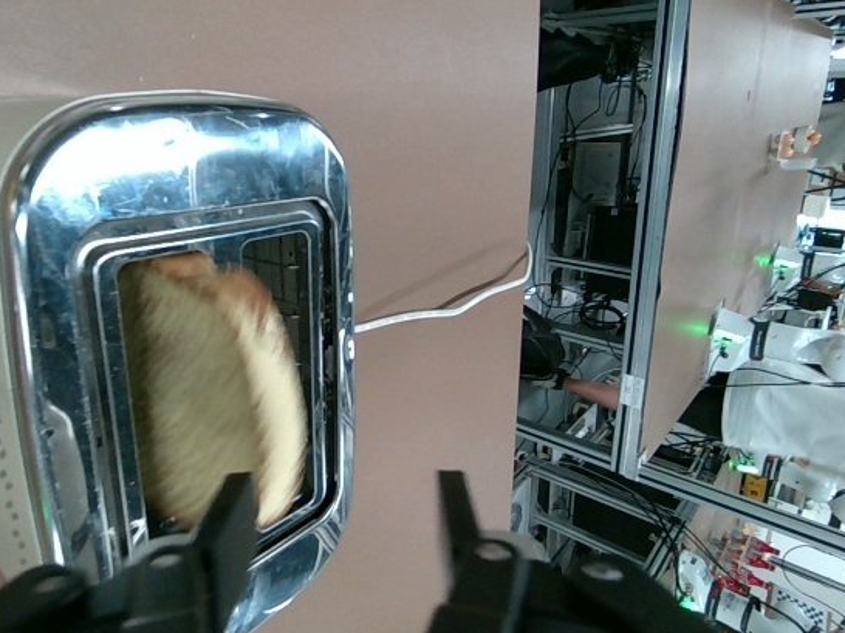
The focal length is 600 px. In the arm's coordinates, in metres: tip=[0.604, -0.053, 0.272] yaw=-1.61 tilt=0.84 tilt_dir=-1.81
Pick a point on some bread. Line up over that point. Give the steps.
Bread: at (212, 404)
Going straight down, the gripper lands at: (200, 417)
Gap right in the image: about 0.004 m
Gap up in the image: about 0.004 m
Image right, in the arm's axes = (cos(yaw), sin(yaw)) = (cos(-1.61), sin(-1.61)) = (-0.039, -0.999)
Image up, in the arm's axes = (-sin(yaw), cos(yaw)) = (0.999, -0.039)
Move = gap right * image right + gap up * image up = 0.004 * (-0.039, -0.999) + 0.004 * (0.999, -0.039) = (0.004, -0.004) m
Goal = tip + move = (0.604, -0.053) + (0.004, -0.004) = (0.608, -0.057) m
Distance to move = sqrt(0.004^2 + (-0.004)^2) = 0.006 m
Already lined up (within 0.02 m)? 0.006 < 0.02, so yes
